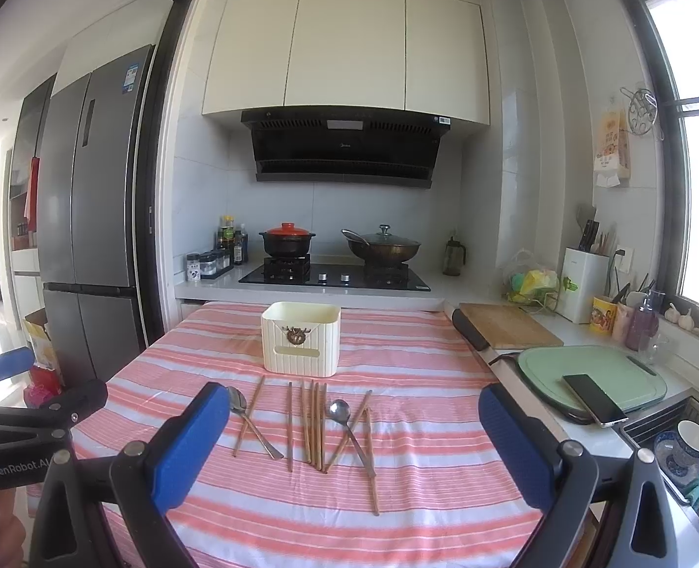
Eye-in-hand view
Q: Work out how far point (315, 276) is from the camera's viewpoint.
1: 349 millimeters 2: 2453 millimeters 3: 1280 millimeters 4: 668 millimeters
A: 3
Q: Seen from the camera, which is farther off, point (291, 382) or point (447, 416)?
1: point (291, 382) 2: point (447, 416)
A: 1
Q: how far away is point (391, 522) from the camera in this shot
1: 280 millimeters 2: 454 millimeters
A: 1
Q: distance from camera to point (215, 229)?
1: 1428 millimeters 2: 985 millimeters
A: 1
